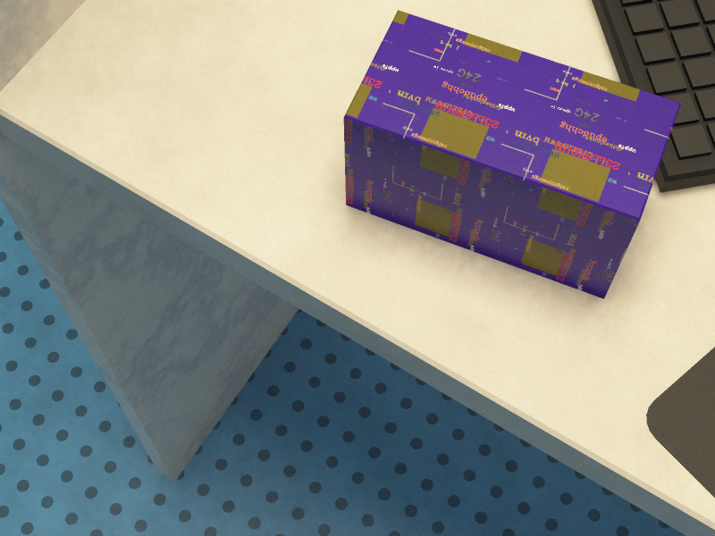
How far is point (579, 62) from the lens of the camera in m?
0.594

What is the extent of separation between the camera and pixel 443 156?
48.3 centimetres

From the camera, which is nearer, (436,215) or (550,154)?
(550,154)

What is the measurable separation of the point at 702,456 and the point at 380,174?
0.190 meters

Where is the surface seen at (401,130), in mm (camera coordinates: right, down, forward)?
(19, -58, 484)

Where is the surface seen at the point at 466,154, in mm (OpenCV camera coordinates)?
(46, -48, 478)

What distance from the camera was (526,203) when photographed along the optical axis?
0.488 meters

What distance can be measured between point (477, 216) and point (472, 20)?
143mm

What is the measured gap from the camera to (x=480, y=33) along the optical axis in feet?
1.979

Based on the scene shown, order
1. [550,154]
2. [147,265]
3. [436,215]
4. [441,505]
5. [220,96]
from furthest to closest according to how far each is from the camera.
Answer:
[441,505] > [147,265] > [220,96] > [436,215] > [550,154]

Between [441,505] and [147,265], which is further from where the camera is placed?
[441,505]

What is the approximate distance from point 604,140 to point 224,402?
31.27 inches

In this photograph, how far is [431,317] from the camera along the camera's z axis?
20.90 inches

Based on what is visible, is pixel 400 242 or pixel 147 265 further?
pixel 147 265

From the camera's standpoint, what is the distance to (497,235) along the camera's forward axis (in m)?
0.522

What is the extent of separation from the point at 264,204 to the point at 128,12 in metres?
0.141

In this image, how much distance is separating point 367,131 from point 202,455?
0.781 meters

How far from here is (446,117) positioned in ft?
1.596

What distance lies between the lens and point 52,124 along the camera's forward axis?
1.899ft

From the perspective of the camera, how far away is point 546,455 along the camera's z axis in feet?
3.955

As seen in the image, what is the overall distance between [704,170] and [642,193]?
9.5cm

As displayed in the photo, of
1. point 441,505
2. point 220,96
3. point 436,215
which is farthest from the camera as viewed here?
point 441,505

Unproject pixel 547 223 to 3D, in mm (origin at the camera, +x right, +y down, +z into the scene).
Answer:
(83, -19, 496)
